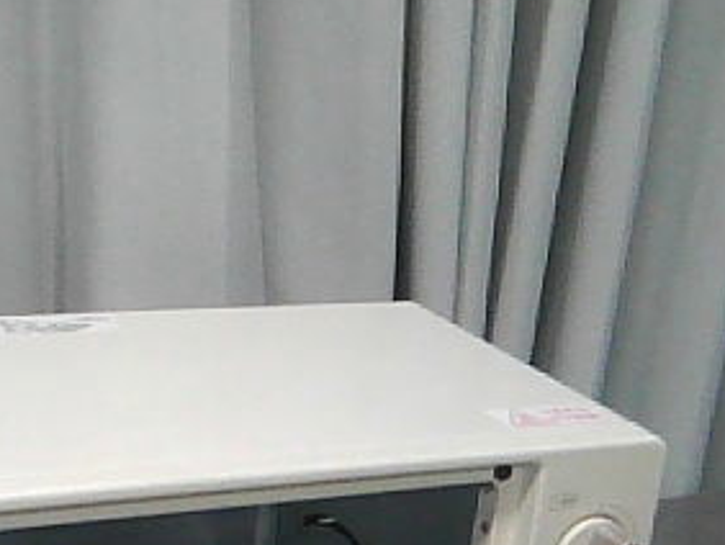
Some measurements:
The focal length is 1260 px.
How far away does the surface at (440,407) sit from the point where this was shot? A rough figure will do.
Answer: Around 56 centimetres.
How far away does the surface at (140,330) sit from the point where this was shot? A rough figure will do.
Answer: Around 62 centimetres.
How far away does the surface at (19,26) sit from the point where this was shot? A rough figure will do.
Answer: Around 68 centimetres.
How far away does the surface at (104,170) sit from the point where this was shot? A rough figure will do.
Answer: Around 71 centimetres.
